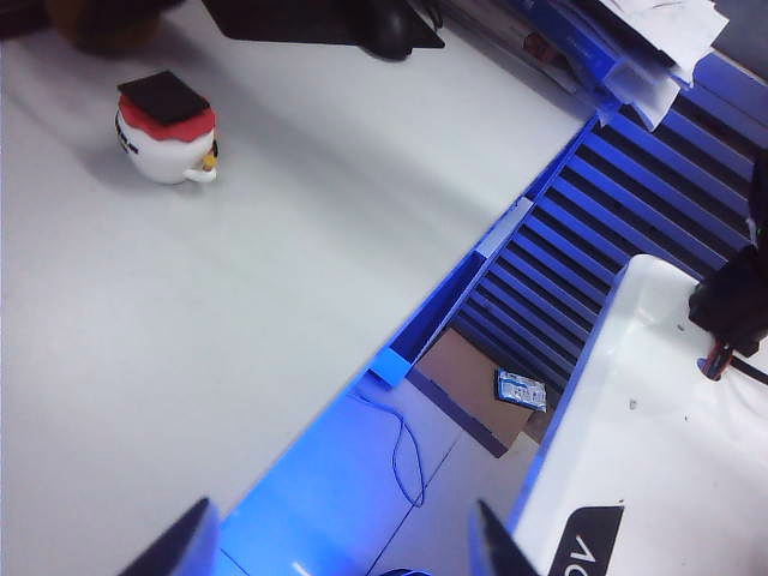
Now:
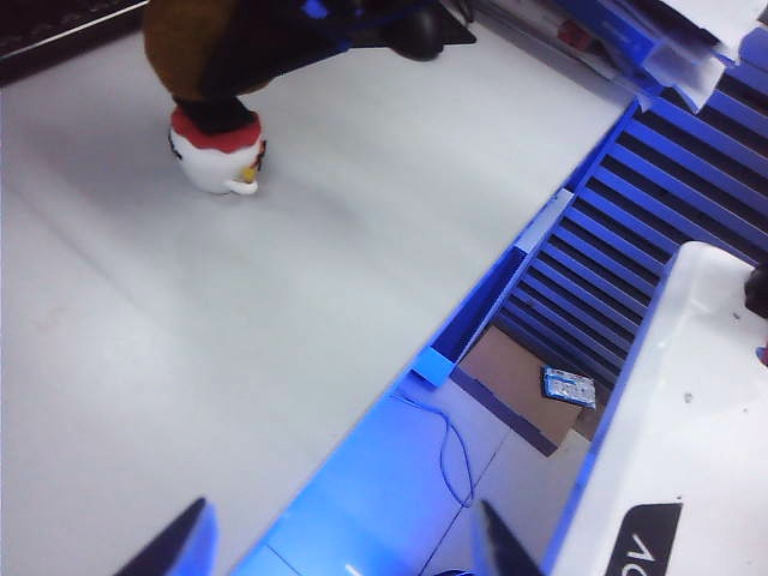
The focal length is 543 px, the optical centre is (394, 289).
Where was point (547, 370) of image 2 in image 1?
[501, 373]
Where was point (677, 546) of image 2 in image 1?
[618, 547]
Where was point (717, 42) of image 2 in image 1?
[673, 64]
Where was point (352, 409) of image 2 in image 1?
[306, 408]
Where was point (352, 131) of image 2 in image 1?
[317, 128]
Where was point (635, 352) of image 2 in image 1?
[584, 359]
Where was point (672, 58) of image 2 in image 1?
[631, 76]
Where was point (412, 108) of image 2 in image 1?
[378, 109]
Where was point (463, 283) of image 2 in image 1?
[423, 286]
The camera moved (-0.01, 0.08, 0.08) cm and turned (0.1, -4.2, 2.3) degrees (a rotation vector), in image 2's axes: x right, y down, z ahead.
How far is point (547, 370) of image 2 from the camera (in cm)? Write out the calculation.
Same point in image 1: (501, 373)
Lens distortion: small
With the camera's turn undone = (501, 373) rotated by (-0.1, 4.2, -2.3) degrees = (546, 370)
Disparity in x = 546 - 547 = -1 px, too small to triangulate
Depth by eye ≈ 127.3 cm
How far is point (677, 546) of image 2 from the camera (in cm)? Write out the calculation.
Same point in image 1: (618, 547)
Lens distortion: small
With the camera's turn undone = (618, 547) rotated by (-0.1, 4.2, -2.3) degrees = (677, 547)
Disparity in y = 547 - 546 = 1 px, too small to triangulate
Depth by eye ≈ 27.8 cm
